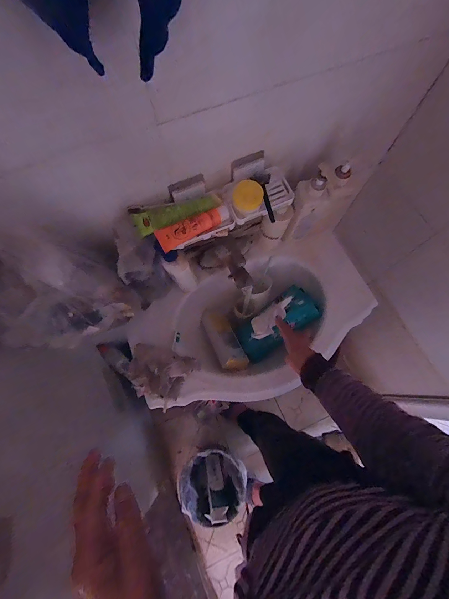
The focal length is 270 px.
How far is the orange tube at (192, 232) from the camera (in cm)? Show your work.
Edge pixels: (158, 242), (229, 215)
Physical size ≈ 14.2 cm
Size in the image = sqrt((229 - 158)^2 + (242 - 215)^2) = 76 px
Depth = focal length * physical size / size in the image = 270 * 14.2 / 76 = 50.4 cm
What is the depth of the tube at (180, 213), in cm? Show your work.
Edge pixels: (132, 223), (220, 204)
Physical size ≈ 16.6 cm
Size in the image = sqrt((220 - 132)^2 + (223 - 204)^2) = 90 px
Depth = focal length * physical size / size in the image = 270 * 16.6 / 90 = 49.8 cm
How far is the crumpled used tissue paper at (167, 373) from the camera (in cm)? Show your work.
Edge pixels: (132, 353), (183, 384)
Physical size ≈ 13.5 cm
Size in the image = sqrt((183 - 132)^2 + (384 - 353)^2) = 60 px
Depth = focal length * physical size / size in the image = 270 * 13.5 / 60 = 60.8 cm
